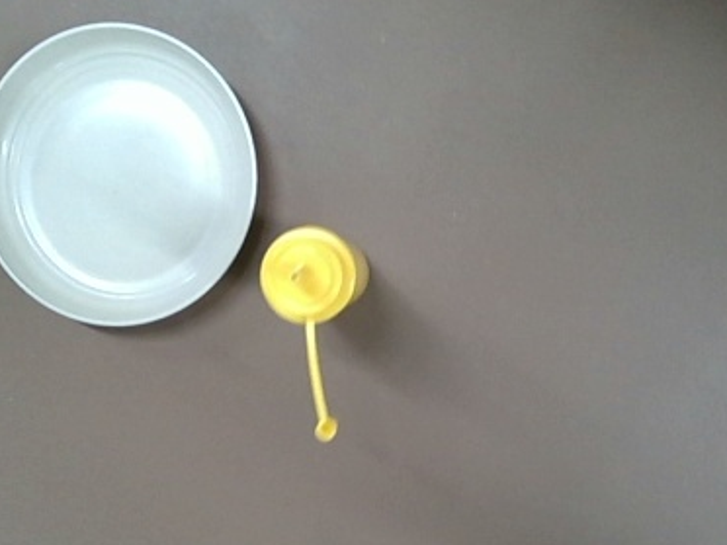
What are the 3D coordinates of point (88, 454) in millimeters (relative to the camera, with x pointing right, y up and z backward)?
(-202, -133, -533)

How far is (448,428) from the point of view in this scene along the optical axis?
513mm

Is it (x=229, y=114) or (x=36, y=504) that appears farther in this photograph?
(x=36, y=504)

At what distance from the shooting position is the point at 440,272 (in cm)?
51.2

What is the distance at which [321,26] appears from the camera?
516mm

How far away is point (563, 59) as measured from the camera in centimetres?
50.4

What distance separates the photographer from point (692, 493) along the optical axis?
0.502 meters

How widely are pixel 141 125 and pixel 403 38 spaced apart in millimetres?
185

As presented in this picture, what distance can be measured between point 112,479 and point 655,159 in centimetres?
43.1

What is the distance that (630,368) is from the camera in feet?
1.653

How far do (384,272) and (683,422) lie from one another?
0.220 meters

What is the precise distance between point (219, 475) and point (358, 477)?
10.0 cm

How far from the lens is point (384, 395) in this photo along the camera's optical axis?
51.6 cm

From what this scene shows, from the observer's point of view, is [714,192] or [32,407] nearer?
[714,192]

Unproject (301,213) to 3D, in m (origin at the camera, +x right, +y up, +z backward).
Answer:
(-0.043, 0.039, -0.518)

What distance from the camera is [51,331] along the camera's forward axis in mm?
533

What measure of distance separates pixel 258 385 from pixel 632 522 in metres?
0.269

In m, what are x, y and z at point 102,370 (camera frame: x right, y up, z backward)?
(-0.189, -0.070, -0.531)

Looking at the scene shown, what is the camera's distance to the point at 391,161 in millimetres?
513

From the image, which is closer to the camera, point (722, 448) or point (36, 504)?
point (722, 448)

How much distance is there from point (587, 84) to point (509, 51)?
0.177ft
